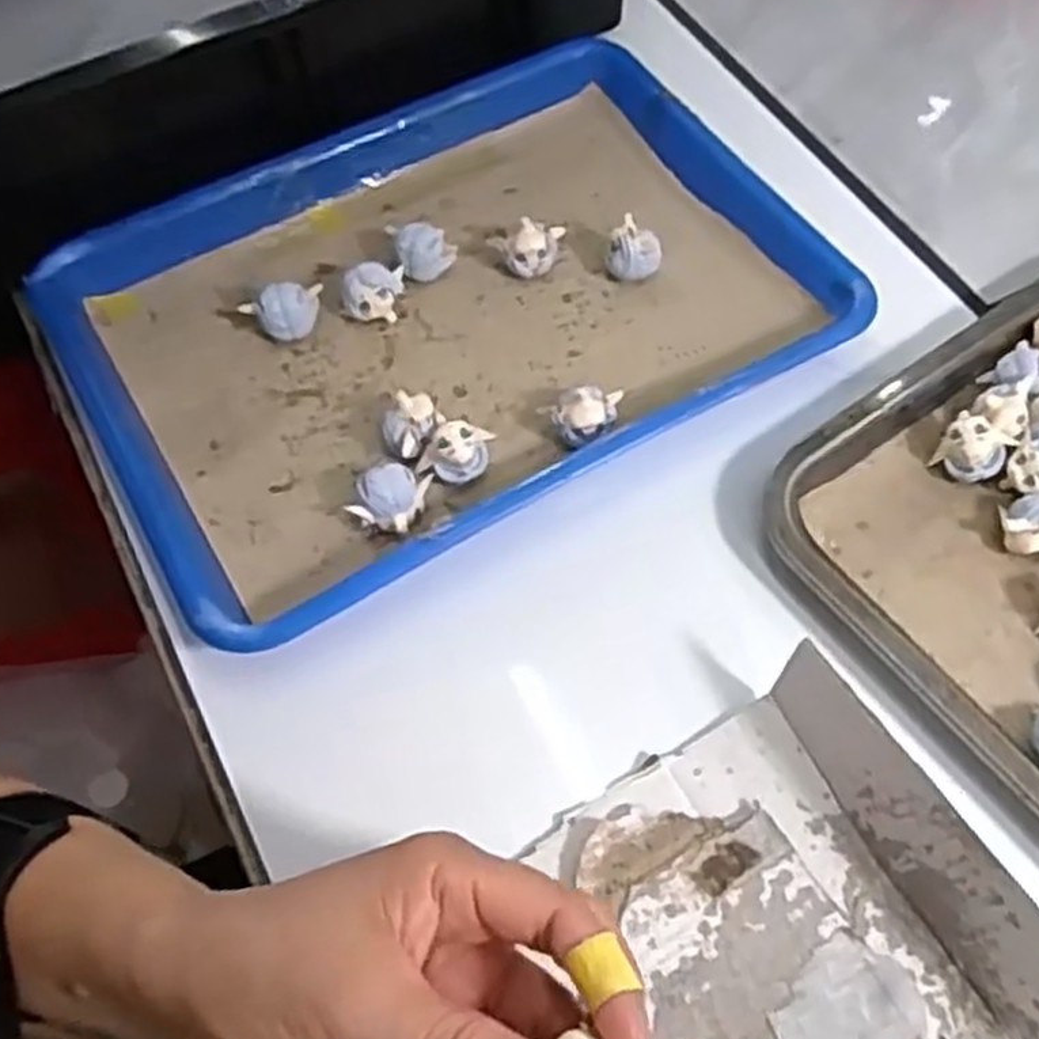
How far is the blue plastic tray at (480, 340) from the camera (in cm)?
50.5
